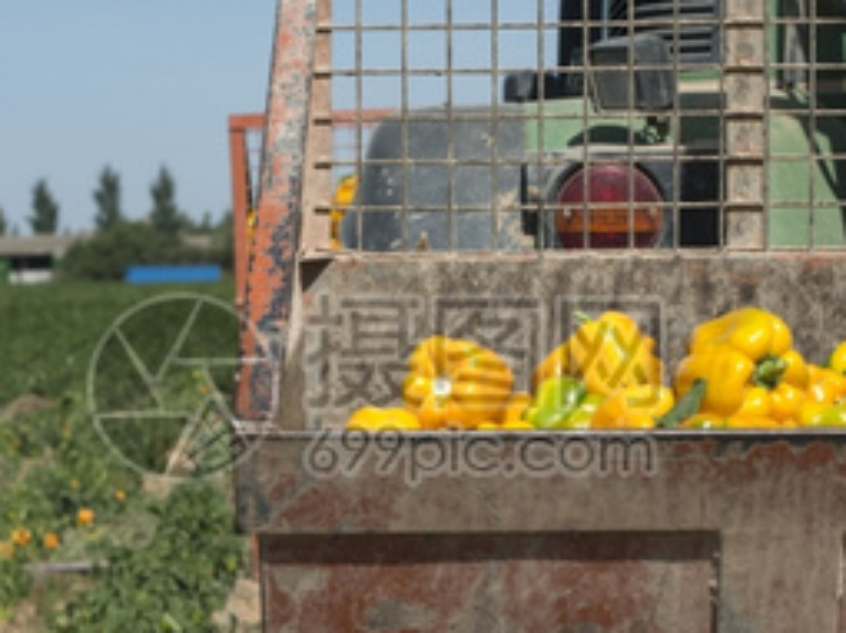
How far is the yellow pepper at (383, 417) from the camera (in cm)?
294.0
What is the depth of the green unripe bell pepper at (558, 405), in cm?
316.4
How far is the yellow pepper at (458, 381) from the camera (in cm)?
332.8
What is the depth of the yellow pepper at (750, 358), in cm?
320.4
